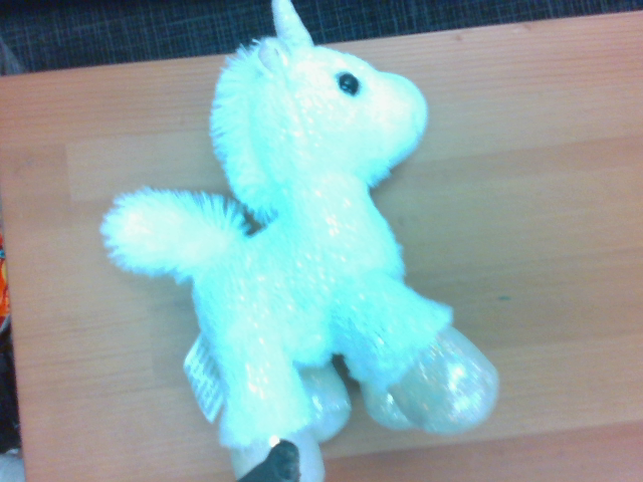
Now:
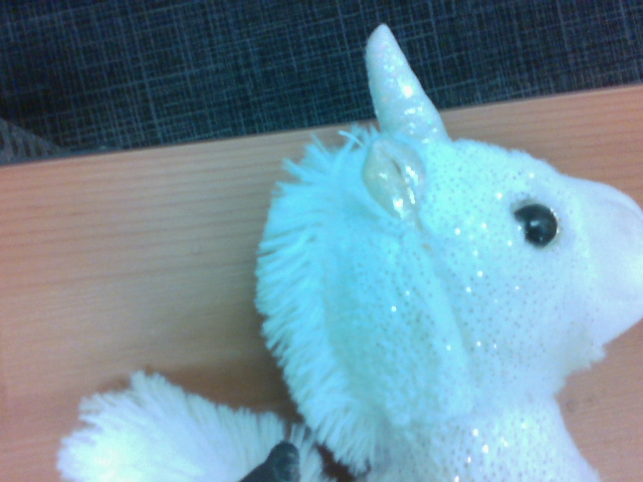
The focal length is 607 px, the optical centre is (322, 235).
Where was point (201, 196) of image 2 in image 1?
[184, 90]
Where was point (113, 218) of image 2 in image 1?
[133, 101]
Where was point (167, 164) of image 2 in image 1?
[165, 71]
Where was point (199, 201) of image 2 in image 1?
[183, 92]
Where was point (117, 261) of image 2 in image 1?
[135, 125]
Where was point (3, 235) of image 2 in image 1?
[73, 108]
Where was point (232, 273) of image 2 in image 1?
[201, 134]
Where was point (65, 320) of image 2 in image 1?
[106, 158]
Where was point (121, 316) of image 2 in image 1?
[137, 156]
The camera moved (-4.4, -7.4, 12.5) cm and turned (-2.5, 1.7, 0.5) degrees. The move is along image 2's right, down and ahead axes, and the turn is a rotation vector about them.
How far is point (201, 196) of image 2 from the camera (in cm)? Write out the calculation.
Match in image 1: (184, 90)
Lens distortion: small
Corrected for the turn = (184, 90) rotated by (2.5, -1.7, -0.5) degrees = (162, 62)
Shift in y = 62 - 196 = -134 px
Pixels from centre = 62 - 235 = -173 px
Depth = (focal length * move down - pixels from centre * move ahead) / shift = (607 * (-7.4) - (-173) * 12.5) / (-134) = (-4491.8 - (-2162.5)) / (-134) = -2329.3 / (-134) = 17.4 cm
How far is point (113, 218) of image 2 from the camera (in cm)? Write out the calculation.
Match in image 1: (133, 101)
Lens distortion: small
Corrected for the turn = (133, 101) rotated by (2.5, -1.7, -0.5) degrees = (110, 73)
Shift in y = 73 - 218 = -145 px
Pixels from centre = 73 - 235 = -162 px
Depth = (focal length * move down - pixels from centre * move ahead) / shift = (607 * (-7.4) - (-162) * 12.5) / (-145) = (-4491.8 - (-2025)) / (-145) = -2466.8 / (-145) = 17.0 cm
